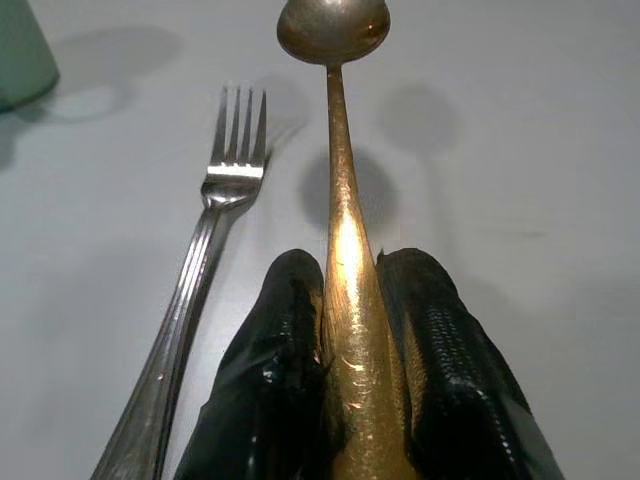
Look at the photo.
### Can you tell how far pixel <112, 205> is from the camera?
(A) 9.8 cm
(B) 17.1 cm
B

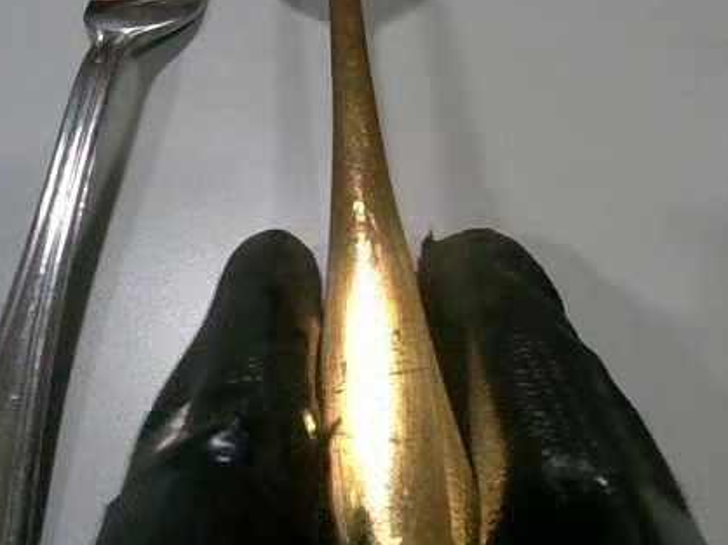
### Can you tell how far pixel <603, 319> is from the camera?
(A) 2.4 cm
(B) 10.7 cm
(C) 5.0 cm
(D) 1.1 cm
B

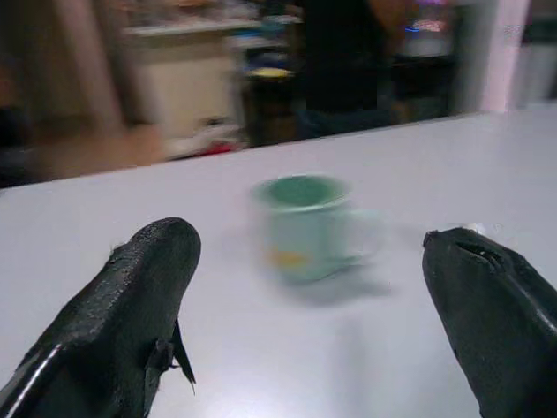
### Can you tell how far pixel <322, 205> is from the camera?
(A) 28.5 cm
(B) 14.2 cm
A

